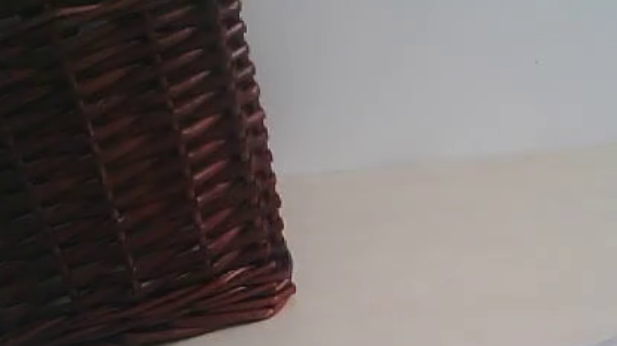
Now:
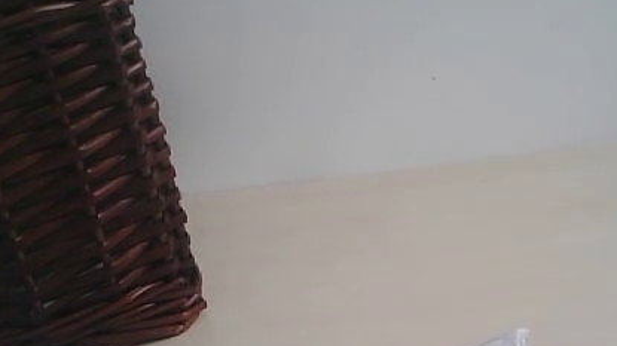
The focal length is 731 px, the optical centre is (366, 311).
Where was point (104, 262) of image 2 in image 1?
[201, 244]
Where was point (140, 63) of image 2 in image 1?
[243, 47]
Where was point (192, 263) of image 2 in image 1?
[284, 248]
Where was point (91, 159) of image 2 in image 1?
[193, 143]
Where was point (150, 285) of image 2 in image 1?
[243, 269]
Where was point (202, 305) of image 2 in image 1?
[292, 289]
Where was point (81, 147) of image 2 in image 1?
[183, 131]
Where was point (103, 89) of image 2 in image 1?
[207, 74]
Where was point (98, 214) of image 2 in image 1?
[197, 197]
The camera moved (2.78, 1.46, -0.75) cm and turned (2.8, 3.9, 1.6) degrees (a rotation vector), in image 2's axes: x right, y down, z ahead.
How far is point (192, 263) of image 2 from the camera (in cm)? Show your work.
Match in image 1: (284, 248)
Lens distortion: small
With the camera's turn undone = (284, 248) rotated by (-2.8, -3.9, -1.6) degrees = (232, 286)
Parallax in x = 232 - 192 = 40 px
Pixels from centre = 232 - 366 = -134 px
Depth = (focal length * move right - pixels from centre * move ahead) / parallax = (731 * 2.78 - (-134) * (-0.75)) / 40 = (2032.18 - 100.5) / 40 = 1931.68 / 40 = 48.3 cm
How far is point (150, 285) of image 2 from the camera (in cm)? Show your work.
Match in image 1: (243, 269)
Lens distortion: small
With the camera's turn undone = (243, 269) rotated by (-2.8, -3.9, -1.6) degrees = (191, 309)
Parallax in x = 191 - 150 = 41 px
Pixels from centre = 191 - 366 = -175 px
Depth = (focal length * move right - pixels from centre * move ahead) / parallax = (731 * 2.78 - (-175) * (-0.75)) / 41 = (2032.18 - 131.25) / 41 = 1900.93 / 41 = 46.4 cm
